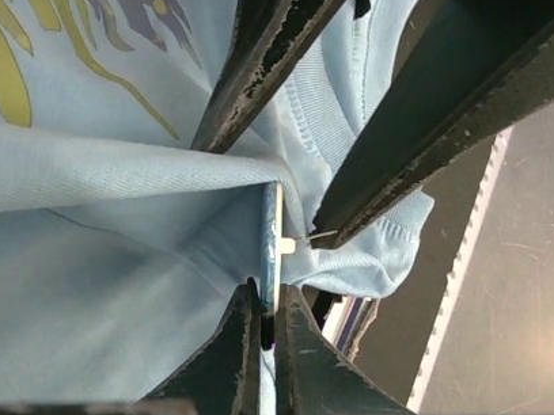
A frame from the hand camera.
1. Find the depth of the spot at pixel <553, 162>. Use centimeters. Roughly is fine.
Estimated at 40 cm.
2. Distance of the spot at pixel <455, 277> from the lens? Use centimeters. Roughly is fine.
30 cm, roughly.
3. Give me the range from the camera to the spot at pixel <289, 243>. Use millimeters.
138 mm from the camera.
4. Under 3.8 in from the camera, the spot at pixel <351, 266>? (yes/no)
no
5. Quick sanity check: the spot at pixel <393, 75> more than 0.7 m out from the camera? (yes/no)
no
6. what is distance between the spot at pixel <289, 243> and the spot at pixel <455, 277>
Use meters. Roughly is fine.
I'd say 0.19 m.
